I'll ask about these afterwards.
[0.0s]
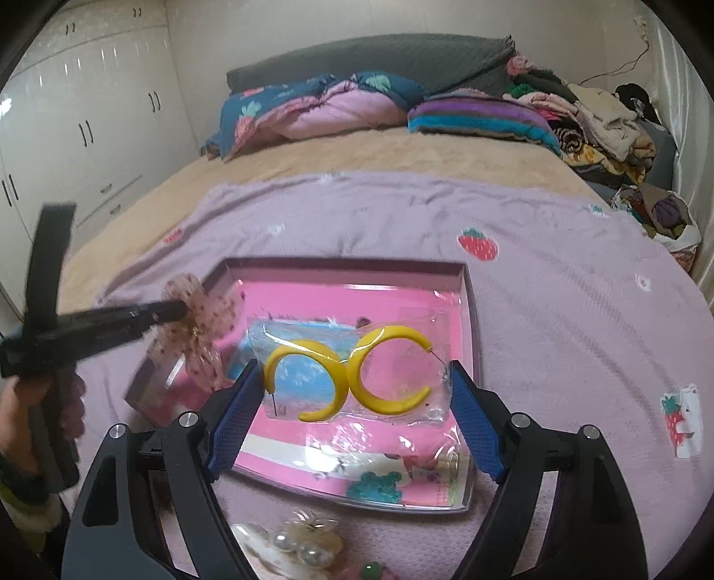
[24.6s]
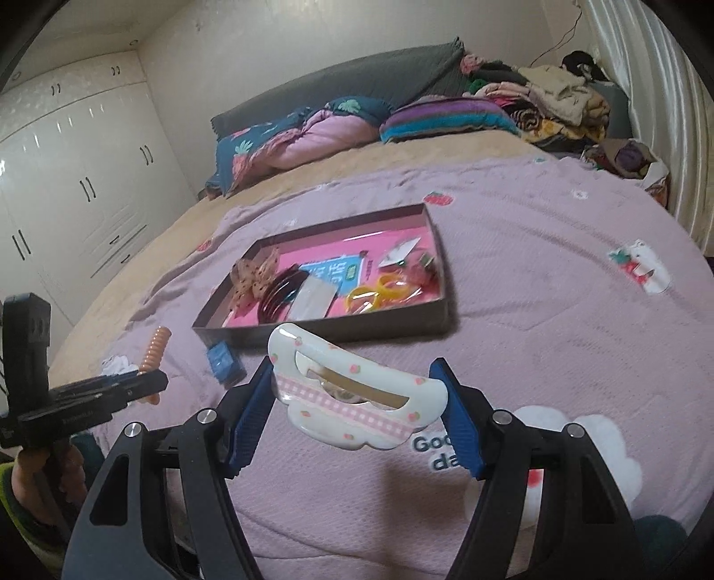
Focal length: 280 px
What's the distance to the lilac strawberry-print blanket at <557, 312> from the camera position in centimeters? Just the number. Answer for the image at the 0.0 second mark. 22.8
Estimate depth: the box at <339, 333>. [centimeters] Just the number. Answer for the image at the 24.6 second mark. 25.8
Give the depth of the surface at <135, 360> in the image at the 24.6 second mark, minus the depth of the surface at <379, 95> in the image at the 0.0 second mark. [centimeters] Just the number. -58.7
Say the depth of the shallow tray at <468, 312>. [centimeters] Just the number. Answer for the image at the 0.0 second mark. 22.7
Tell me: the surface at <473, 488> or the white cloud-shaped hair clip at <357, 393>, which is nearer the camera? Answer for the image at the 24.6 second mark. white cloud-shaped hair clip at <357, 393>
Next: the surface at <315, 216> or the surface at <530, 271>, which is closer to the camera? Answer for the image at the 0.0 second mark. surface at <530, 271>
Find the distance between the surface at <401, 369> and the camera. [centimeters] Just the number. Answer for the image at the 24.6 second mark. 22.6
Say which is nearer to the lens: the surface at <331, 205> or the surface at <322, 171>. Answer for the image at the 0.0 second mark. surface at <331, 205>
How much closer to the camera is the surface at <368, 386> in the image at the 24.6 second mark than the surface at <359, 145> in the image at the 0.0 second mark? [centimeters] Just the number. 75.6
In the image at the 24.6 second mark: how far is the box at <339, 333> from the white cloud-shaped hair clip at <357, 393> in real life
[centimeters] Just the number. 16.3
